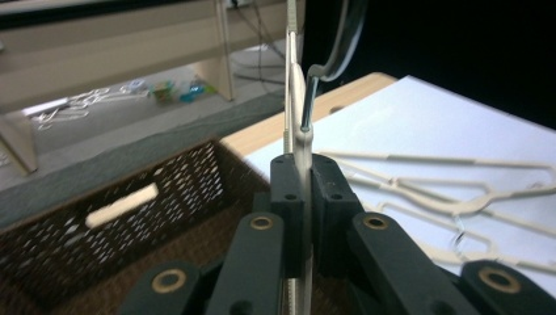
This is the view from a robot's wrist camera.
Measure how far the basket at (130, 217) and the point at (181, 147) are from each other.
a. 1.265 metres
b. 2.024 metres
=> a
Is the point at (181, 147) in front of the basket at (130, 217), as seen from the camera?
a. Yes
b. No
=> b
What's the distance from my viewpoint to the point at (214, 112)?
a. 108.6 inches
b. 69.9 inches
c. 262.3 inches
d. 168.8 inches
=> b
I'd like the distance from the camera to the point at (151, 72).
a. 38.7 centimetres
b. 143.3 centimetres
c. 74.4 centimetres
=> b
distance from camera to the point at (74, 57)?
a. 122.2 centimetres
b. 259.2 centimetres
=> a
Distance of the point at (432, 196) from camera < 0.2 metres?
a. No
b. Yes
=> a
